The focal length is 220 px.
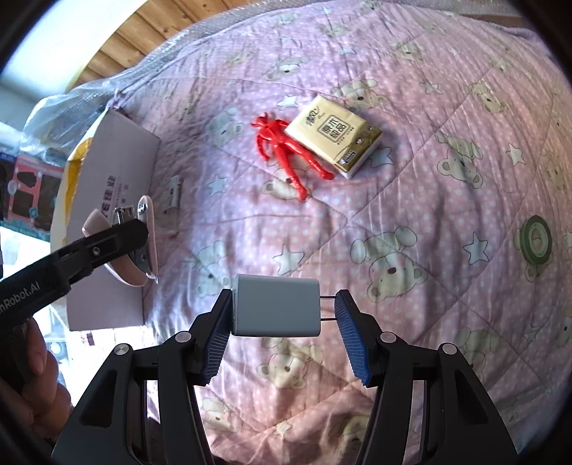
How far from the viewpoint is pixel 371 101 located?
0.191 m

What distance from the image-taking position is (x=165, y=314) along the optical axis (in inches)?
9.40

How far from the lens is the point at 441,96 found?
162 millimetres

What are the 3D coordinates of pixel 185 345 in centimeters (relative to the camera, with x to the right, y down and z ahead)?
(-3.5, 3.9, 6.6)

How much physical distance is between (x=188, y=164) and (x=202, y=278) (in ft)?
0.507

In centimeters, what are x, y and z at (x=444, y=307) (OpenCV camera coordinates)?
(13.3, 5.8, 14.0)

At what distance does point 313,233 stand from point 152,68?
626 millimetres

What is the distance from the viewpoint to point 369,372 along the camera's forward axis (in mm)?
62

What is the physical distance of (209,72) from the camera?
308mm

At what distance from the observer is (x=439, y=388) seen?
45 millimetres

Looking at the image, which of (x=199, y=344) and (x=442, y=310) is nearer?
(x=199, y=344)

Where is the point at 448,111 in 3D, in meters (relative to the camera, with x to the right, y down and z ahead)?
(0.177, -0.135, 0.158)

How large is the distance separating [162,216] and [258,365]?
0.224m

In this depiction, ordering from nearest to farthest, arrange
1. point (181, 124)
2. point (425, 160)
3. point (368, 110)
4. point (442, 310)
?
point (442, 310) < point (425, 160) < point (368, 110) < point (181, 124)

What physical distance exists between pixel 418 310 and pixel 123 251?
0.215 meters

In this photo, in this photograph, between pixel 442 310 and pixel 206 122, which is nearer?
pixel 442 310

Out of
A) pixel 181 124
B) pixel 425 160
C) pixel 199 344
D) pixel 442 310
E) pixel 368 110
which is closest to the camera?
pixel 199 344

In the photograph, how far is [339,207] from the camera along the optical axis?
187mm

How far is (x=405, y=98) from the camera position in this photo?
0.178 m

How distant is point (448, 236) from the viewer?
148 millimetres

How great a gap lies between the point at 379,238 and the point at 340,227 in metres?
0.035

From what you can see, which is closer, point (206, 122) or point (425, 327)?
point (425, 327)
